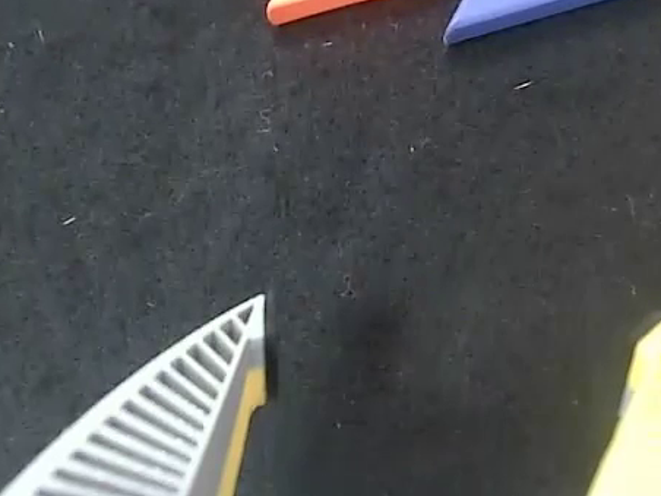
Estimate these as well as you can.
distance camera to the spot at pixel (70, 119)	6.4 inches
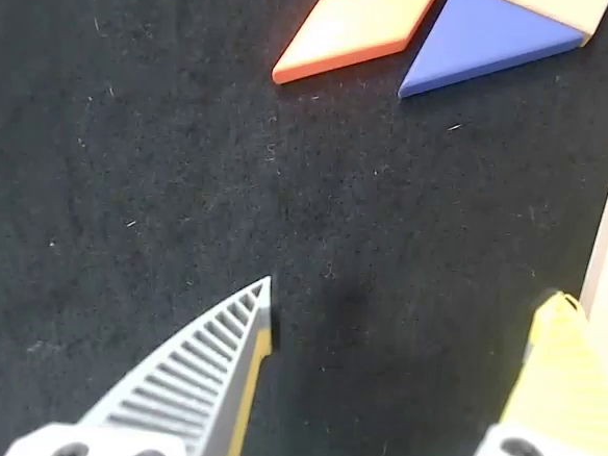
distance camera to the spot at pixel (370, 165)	6.3 inches
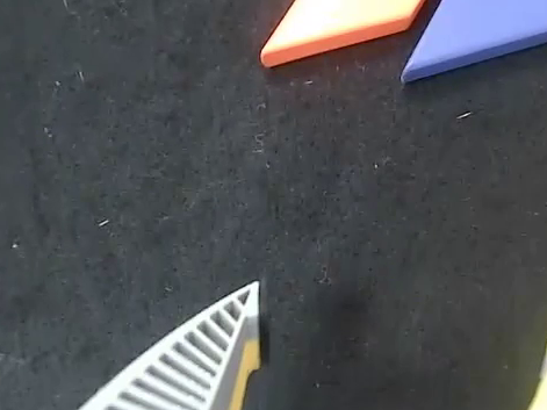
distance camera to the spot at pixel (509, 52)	6.5 inches
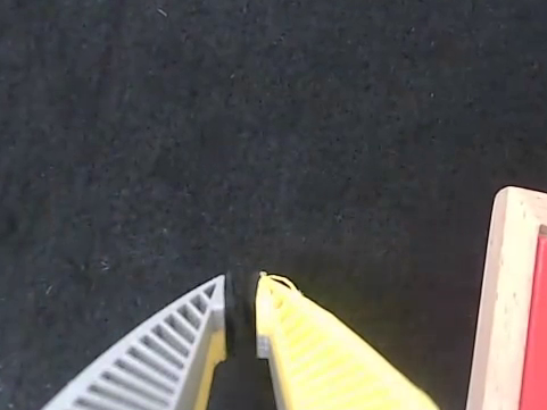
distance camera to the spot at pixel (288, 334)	4.3 inches
